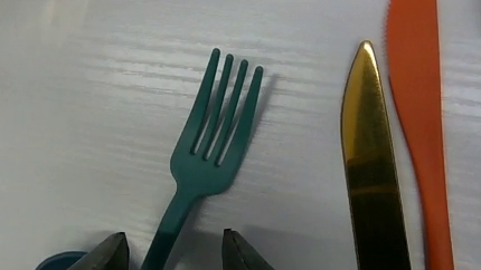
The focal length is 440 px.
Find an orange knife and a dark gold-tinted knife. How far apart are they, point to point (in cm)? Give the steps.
Orange knife: pixel (421, 105), depth ≈ 12.8 cm
Dark gold-tinted knife: pixel (373, 194), depth ≈ 13.6 cm
Offset across the image ≈ 2.8 cm
Depth offset = 13.6 − 12.8 = 0.8 cm
Total distance = √(offset across the image² + depth offset²) = √(2.8² + 0.8²) = 2.9 cm
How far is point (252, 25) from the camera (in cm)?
14.3
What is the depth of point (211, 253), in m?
0.159
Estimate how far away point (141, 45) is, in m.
0.156
